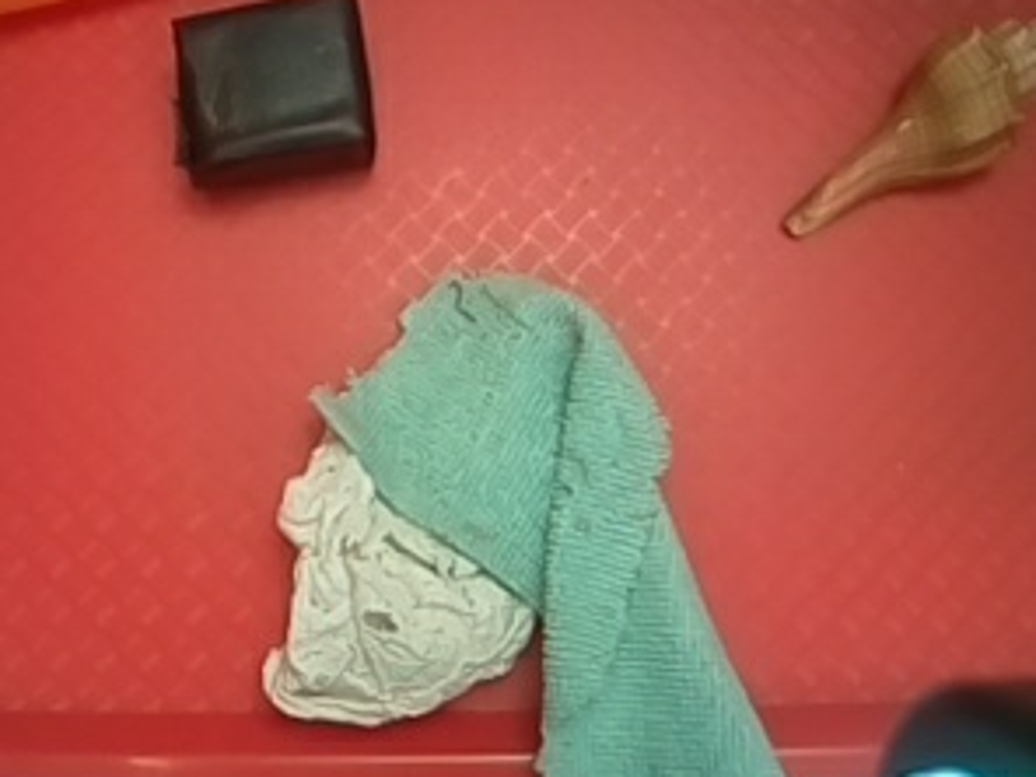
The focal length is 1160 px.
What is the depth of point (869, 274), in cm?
31.3
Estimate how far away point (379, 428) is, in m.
0.28
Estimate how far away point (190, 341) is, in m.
0.31
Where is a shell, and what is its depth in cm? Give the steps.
Position in the image: (932, 124)
Edge pixels: (893, 102), (975, 173)
Size in the image = sqrt((975 - 893)^2 + (173 - 102)^2) = 108 px
Physical size: about 2.9 cm
Distance = focal length * physical size / size in the image = 1160 * 2.9 / 108 = 31.1 cm
